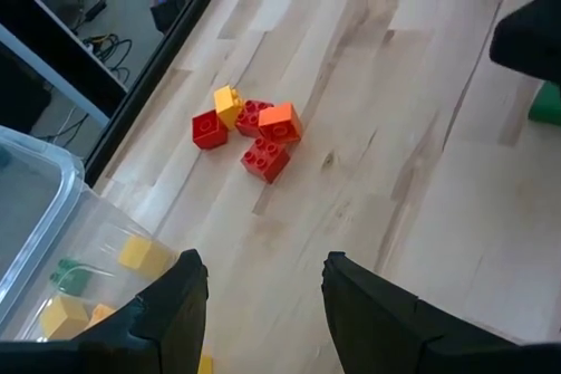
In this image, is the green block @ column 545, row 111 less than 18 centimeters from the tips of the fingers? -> nope
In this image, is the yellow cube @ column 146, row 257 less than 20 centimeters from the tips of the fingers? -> nope
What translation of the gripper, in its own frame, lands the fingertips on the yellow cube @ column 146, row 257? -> left 8.9 centimeters; down 10.2 centimeters; forward 19.6 centimeters
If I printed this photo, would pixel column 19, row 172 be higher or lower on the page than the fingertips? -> higher
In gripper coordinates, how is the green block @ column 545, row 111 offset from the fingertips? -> right 21.0 centimeters; up 3.1 centimeters; forward 16.4 centimeters
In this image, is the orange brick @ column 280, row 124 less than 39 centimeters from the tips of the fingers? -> yep
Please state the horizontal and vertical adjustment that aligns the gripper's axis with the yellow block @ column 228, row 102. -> left 1.6 centimeters; up 2.8 centimeters
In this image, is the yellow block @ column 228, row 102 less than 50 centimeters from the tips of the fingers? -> yep
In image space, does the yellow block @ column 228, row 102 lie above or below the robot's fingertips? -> above
